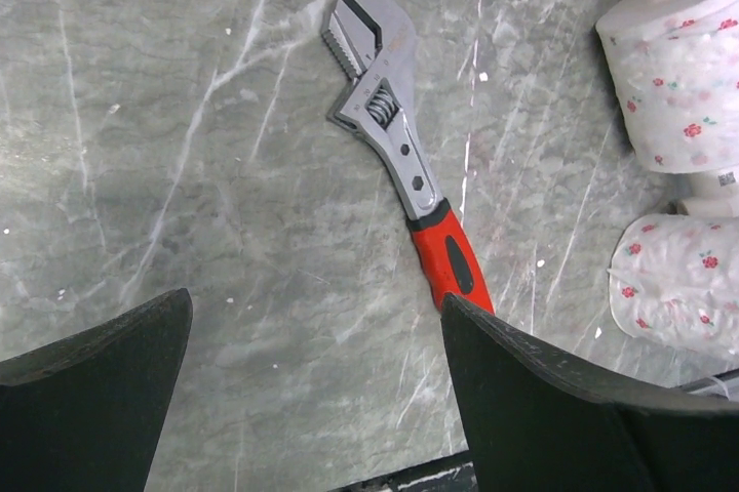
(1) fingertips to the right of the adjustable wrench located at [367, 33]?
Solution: no
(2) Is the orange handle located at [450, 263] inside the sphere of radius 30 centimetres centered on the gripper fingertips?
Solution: yes
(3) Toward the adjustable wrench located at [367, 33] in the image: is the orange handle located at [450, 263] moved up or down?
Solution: up
